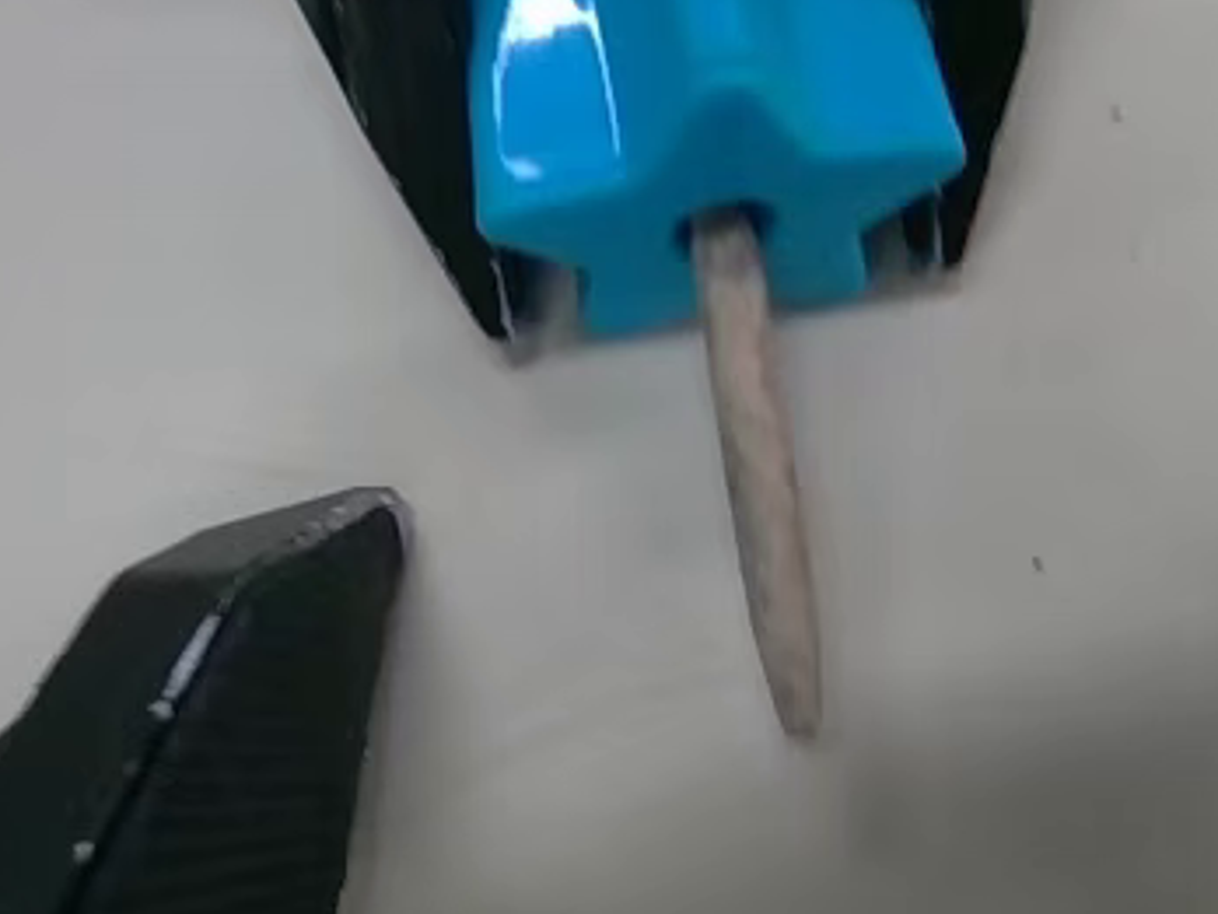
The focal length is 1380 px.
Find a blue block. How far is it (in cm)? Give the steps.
Pixel: (705, 36)
Endpoints: (469, 65), (916, 0)
Size in pixels = sqrt((916 - 469)**2 + (65 - 0)**2) = 452 px
Actual size ~ 3.1 cm
Depth = focal length * actual size / size in pixels = 1380 * 3.1 / 452 = 9.5 cm
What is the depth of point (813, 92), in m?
0.091
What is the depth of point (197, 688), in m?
0.067
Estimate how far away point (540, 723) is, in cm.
9.6
